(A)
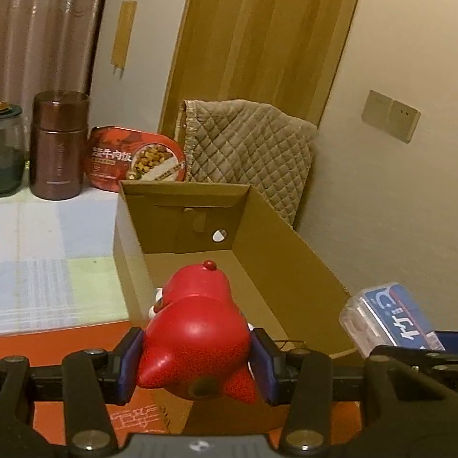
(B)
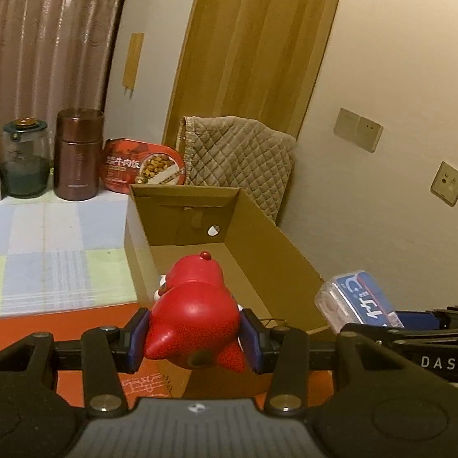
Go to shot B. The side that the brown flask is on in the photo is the left.
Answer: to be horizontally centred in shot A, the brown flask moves right.
